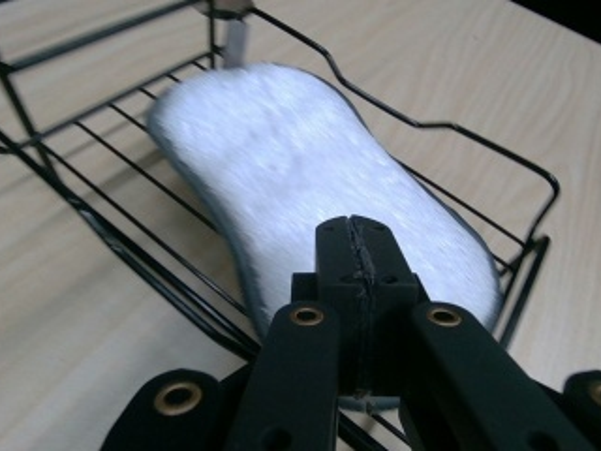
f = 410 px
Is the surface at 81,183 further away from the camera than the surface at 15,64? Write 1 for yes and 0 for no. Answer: 1
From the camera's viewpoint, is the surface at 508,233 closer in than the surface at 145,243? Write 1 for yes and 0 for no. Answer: 0
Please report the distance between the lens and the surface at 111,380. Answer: roughly 15.4 centimetres
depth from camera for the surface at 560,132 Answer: roughly 29.5 centimetres
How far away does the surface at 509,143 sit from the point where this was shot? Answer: roughly 27.7 centimetres
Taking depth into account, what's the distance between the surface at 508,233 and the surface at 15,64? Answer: roughly 24.2 centimetres
